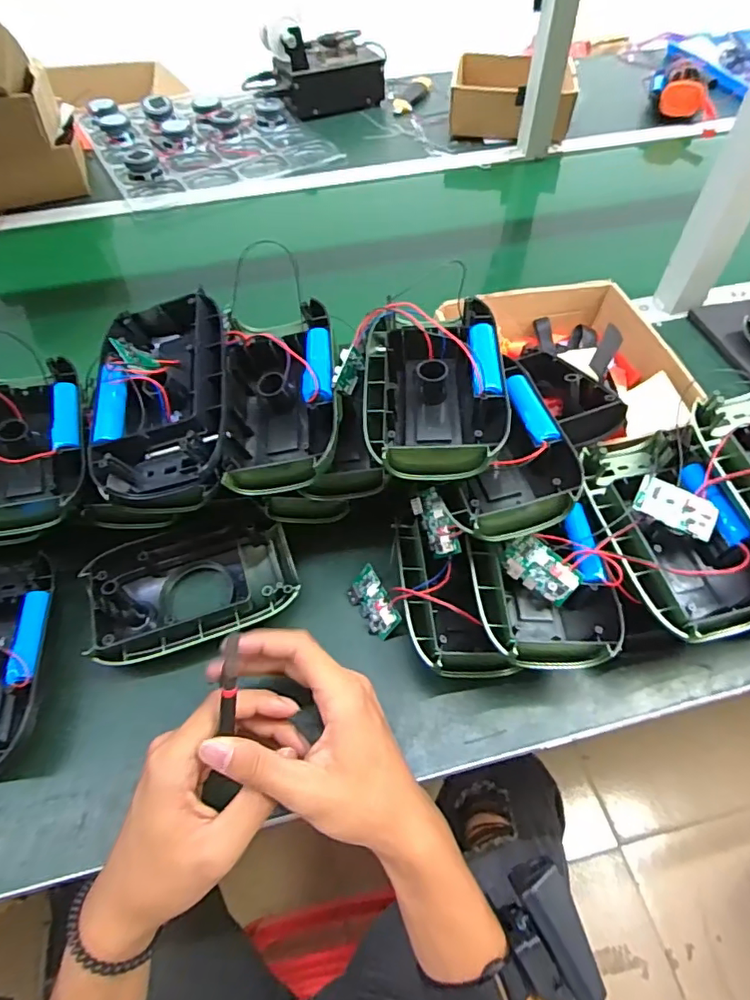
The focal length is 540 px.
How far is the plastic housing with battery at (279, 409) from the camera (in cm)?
40.7
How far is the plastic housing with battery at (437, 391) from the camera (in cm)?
38.4
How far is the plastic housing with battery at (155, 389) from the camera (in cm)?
40.2
